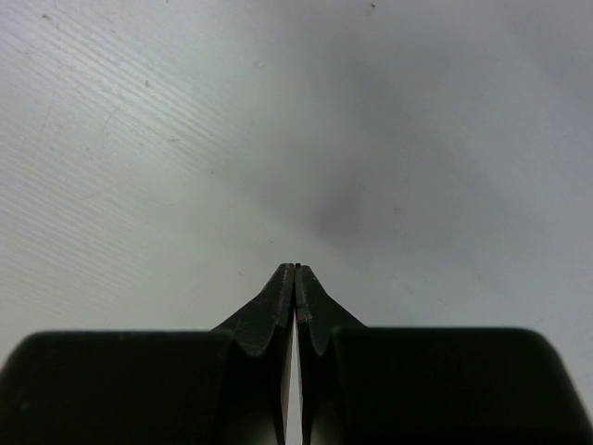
> From where this photo was taken, how far away is the spot at pixel <65, 211>?
A. 9 centimeters B. 16 centimeters
B.
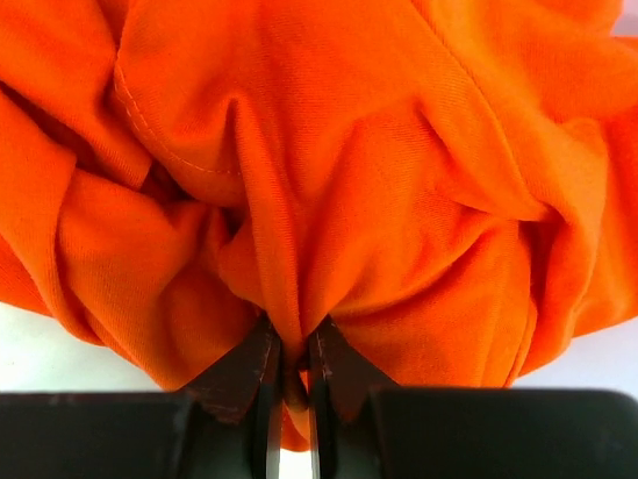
> From where this photo was taken, how far away is the spot at pixel <26, 100>?
A. 10 centimeters B. 5 centimeters
A.
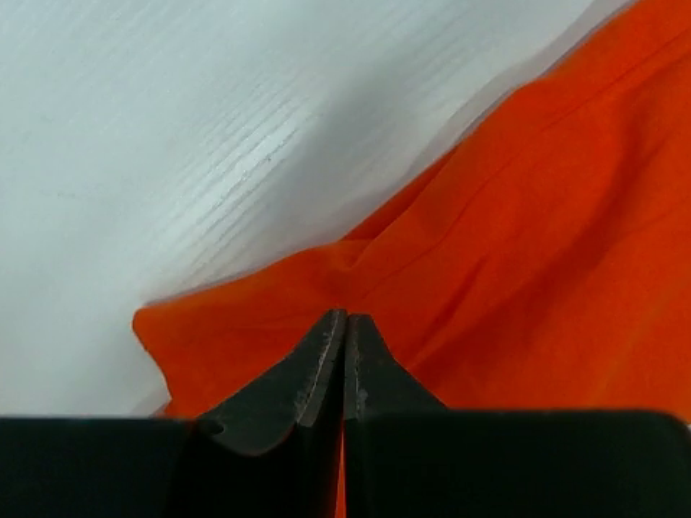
> From where this photo was taken, how far away is the spot at pixel <300, 214>?
A. 19 centimeters B. 4 centimeters C. 9 centimeters D. 41 centimeters
A.
